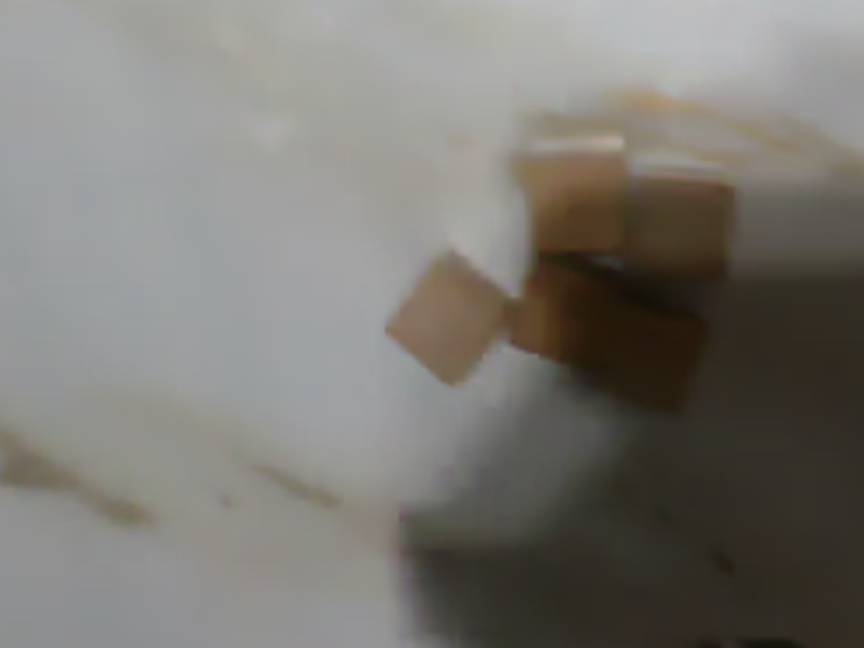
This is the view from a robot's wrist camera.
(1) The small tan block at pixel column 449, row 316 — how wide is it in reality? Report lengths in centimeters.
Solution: Around 1.9 centimetres
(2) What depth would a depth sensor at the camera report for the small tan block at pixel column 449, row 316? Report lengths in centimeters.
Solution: Around 32.5 centimetres
